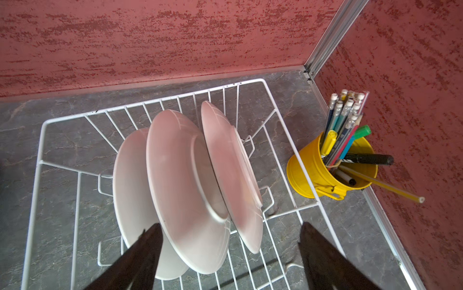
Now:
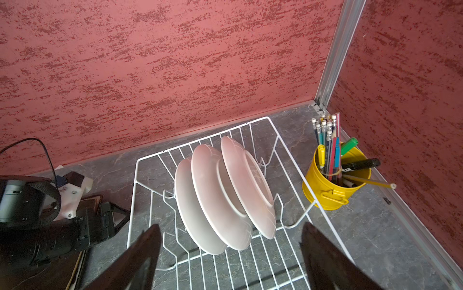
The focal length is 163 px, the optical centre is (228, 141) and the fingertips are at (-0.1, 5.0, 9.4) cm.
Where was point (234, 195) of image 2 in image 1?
[215, 188]
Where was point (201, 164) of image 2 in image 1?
[164, 140]
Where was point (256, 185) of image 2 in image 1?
[248, 179]
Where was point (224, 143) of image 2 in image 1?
[204, 112]
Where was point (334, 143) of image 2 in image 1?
[351, 132]
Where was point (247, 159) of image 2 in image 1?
[236, 139]
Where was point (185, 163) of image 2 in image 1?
[136, 138]
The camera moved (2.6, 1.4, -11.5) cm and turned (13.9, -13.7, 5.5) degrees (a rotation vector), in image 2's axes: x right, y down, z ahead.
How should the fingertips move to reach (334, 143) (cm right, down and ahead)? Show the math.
Same point in image 1: (351, 132)
Lens distortion: small
With the camera's turn undone = (351, 132) rotated by (-13.9, 13.7, -5.5) degrees = (429, 158)
Shift in x = 429 − 334 = 95 px
Pixels from centre = 429 − 228 = 201 px
Depth = (focal length × move right − pixels from centre × move ahead) / shift = (163 × 2.6 − 201 × (-11.5)) / 95 = (423.8 − (-2311.5)) / 95 = 2735.3 / 95 = 28.8 cm
Right of the camera = (x − centre x) × depth / focal length = (334 − 228) × 28.8 / 163 = 18.7 cm
Down from the camera = (y − centre y) × depth / focal length = (143 − 141) × 28.8 / 163 = 0.4 cm
From the fingertips = (right, down, depth) − fingertips = (18.7, 0.4, 28.8) − (-0.1, 5.0, 9.4) = (18.8, -4.6, 19.4) cm
Is that point where the fingertips would close? no
